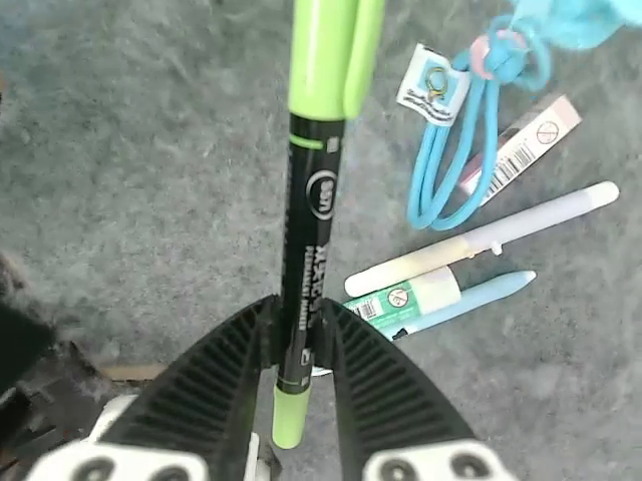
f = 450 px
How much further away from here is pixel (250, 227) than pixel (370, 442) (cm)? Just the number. 14.0
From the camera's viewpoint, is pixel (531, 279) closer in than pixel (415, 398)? no
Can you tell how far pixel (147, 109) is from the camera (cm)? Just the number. 20.4
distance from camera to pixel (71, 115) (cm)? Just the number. 20.2
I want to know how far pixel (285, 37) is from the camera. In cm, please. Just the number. 19.8
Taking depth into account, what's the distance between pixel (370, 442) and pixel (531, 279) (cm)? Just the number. 18.3
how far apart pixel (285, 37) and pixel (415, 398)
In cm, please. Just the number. 16.5
